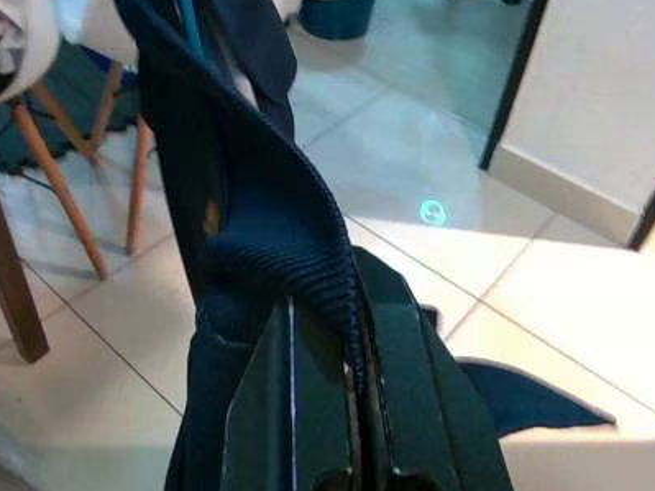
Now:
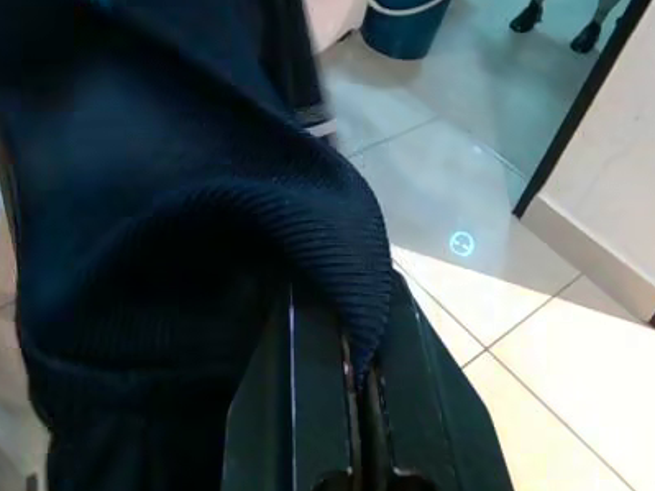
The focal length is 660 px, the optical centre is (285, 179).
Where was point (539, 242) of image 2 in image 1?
[509, 189]
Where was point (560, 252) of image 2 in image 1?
[531, 195]
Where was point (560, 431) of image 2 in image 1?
[565, 363]
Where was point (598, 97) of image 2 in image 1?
[539, 38]
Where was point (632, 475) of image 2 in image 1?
[640, 390]
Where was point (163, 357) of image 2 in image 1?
moved
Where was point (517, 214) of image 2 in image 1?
[484, 166]
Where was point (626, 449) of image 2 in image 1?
[629, 367]
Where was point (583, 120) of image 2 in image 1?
[529, 63]
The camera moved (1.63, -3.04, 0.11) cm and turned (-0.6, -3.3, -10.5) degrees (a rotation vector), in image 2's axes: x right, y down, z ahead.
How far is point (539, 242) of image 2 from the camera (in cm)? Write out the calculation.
In image 1: (509, 189)
Lens distortion: small
With the camera's turn undone = (509, 189) rotated by (0.6, 3.3, 10.5) degrees = (547, 227)
Disparity in y = 227 - 242 = -15 px
Pixels from centre = 227 - 179 = 48 px
Depth = (focal length * move down - pixels from centre * move ahead) / disparity = (660 * (-3.04) - 48 * 0.11) / (-15) = (-2006.4 - 5.28) / (-15) = -2011.68 / (-15) = 134.1 cm
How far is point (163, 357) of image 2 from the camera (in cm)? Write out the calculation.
In image 1: it moved, so can't triangulate
Depth by eye ≈ 10.5 cm
